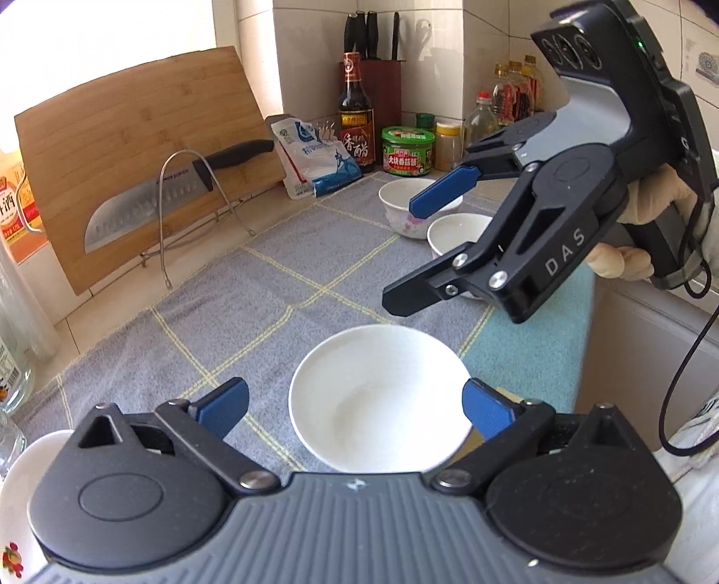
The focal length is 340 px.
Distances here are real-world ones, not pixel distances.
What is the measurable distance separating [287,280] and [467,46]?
1.973ft

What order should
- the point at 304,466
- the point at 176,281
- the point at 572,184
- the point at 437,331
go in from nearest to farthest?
1. the point at 572,184
2. the point at 304,466
3. the point at 437,331
4. the point at 176,281

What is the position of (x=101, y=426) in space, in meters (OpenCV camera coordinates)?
(-0.071, 0.035, 0.069)

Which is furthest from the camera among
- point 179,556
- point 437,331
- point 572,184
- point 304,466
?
point 437,331

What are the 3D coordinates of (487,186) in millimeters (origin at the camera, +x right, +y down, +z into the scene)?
(252, -222, 585)

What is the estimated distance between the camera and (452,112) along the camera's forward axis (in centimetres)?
60.6

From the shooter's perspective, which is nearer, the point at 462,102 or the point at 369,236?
the point at 369,236

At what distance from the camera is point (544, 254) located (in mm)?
96

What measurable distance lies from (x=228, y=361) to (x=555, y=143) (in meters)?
0.298

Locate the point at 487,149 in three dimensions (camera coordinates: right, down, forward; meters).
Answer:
(0.092, -0.107, 0.206)

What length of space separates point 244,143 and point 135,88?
0.188m

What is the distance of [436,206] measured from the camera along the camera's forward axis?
0.233 metres

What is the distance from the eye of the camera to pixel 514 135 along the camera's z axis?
176 mm

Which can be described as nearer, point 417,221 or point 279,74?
point 417,221

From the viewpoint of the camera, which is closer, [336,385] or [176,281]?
[336,385]

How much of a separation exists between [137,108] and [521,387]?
1.759ft

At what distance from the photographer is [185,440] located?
7.3cm

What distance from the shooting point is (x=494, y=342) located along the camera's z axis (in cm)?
29.0

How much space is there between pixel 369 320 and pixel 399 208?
0.491ft

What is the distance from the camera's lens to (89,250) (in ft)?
0.969

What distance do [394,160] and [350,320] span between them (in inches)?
16.08

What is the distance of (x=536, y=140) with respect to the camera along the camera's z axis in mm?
150

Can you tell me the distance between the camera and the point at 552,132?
0.468 ft
